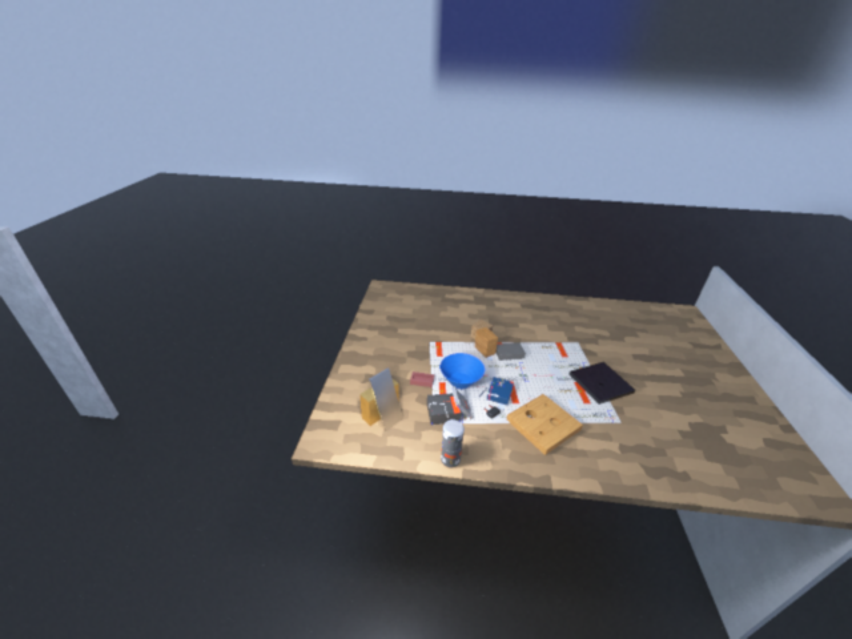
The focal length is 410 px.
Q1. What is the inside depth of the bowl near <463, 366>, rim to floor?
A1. approximately 58 mm

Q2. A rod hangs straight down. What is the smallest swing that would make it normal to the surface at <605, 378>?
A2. approximately 0 deg

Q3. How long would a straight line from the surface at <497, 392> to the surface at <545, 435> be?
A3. approximately 199 mm

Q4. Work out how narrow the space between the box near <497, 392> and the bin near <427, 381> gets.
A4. approximately 176 mm

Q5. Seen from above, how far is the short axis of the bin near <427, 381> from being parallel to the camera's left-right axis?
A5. approximately 82 deg

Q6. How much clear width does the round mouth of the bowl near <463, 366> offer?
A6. approximately 143 mm

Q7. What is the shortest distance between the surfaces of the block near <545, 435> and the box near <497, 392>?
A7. approximately 37 mm

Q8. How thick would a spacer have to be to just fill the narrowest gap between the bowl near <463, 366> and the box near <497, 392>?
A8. approximately 40 mm

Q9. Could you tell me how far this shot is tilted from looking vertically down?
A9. approximately 55 deg

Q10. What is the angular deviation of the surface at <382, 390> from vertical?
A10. approximately 21 deg

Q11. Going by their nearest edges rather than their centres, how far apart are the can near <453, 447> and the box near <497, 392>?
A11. approximately 230 mm

